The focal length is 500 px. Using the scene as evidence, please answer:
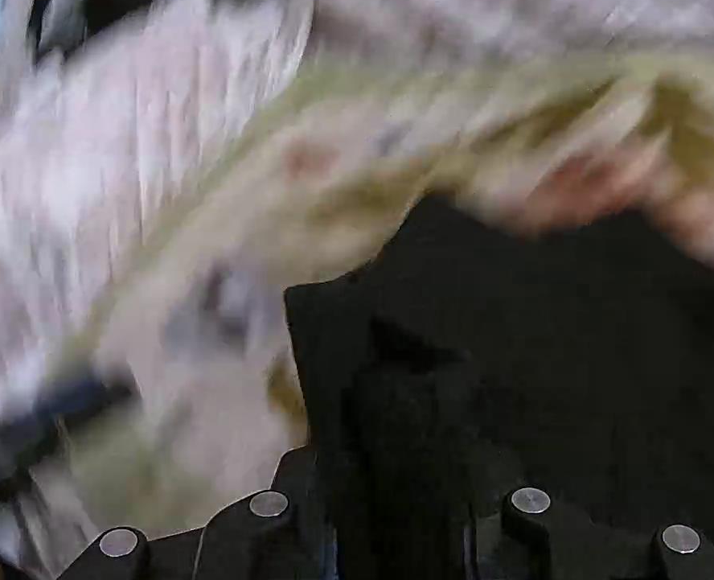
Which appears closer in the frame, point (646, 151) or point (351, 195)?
point (646, 151)

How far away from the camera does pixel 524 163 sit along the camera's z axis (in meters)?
0.308

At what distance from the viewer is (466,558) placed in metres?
0.064

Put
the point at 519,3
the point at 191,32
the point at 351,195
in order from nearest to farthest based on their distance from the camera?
the point at 351,195 → the point at 519,3 → the point at 191,32

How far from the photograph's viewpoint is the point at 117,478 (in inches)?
9.69

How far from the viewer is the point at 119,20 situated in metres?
0.496

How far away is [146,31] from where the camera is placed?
438 millimetres

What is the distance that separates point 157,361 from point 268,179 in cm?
18.3

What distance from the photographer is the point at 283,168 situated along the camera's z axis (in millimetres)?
411

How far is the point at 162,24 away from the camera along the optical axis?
0.444 meters

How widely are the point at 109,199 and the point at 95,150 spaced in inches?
1.89

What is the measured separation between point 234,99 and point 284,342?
322 mm

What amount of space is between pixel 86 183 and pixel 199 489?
0.969 feet

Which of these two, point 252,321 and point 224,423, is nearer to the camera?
point 224,423

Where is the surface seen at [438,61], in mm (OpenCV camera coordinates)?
(86, -249, 493)

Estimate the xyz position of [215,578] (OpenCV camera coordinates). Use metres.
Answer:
(-0.020, 0.039, 0.057)

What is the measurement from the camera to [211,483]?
0.221 meters
